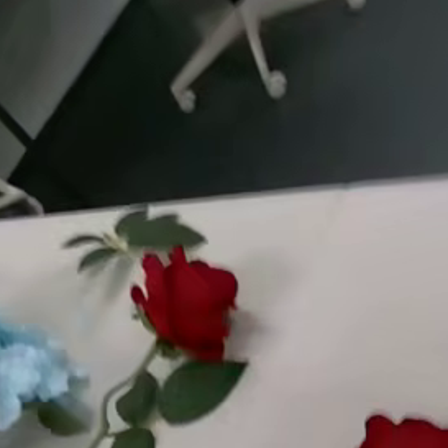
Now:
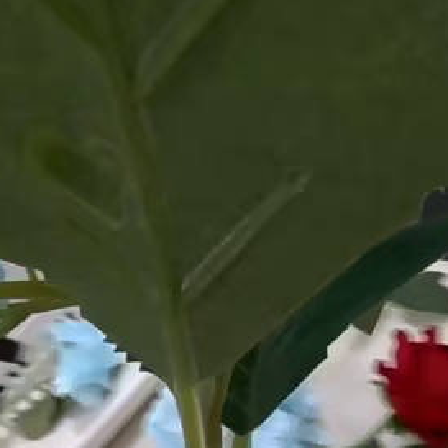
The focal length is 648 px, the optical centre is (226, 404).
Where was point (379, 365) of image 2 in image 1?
[134, 294]
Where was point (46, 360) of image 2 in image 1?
out of view
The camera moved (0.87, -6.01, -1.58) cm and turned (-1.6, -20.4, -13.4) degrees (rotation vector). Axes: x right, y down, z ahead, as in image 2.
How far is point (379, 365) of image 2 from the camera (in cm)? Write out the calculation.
Same point in image 1: (134, 294)
Lens distortion: small
With the camera's turn undone = (134, 294) rotated by (1.6, 20.4, 13.4) degrees = (397, 282)
Disparity in y = 282 - 365 = -83 px
Pixels from centre = 282 - 404 = -122 px
Depth = (focal length * move down - pixels from centre * move ahead) / disparity = (648 * (-6.01) - (-122) * (-1.58)) / (-83) = (-3894.48 - 192.76) / (-83) = -4087.24 / (-83) = 49.2 cm
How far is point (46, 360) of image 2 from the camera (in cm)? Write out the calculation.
Same point in image 1: out of view, so can't triangulate
Estimated depth ≈ 97.5 cm
